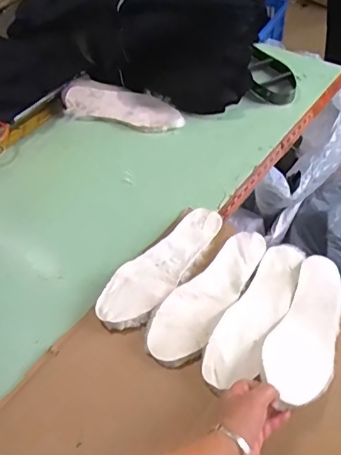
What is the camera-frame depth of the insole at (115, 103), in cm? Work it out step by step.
Edge pixels: (61, 91), (184, 125)
Physical size across the view ≈ 28.9 cm
Apparent size = √((184 − 61)² + (125 − 91)²) = 128 px
Focal length ≈ 470 px
Distance from the camera = focal length × physical size ÷ apparent size = 470 × 28.9 ÷ 128 = 106.1 cm
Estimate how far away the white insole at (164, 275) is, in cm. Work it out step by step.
Edge pixels: (209, 209), (107, 327)
Physical size across the view ≈ 25.5 cm
Apparent size = √((209 − 107)² + (327 − 209)²) = 156 px
Distance from the camera = focal length × physical size ÷ apparent size = 470 × 25.5 ÷ 156 = 76.8 cm
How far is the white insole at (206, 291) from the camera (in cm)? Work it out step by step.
Edge pixels: (247, 232), (158, 361)
Physical size across the view ≈ 24.3 cm
Apparent size = √((247 − 158)² + (361 − 232)²) = 157 px
Distance from the camera = focal length × physical size ÷ apparent size = 470 × 24.3 ÷ 157 = 72.7 cm
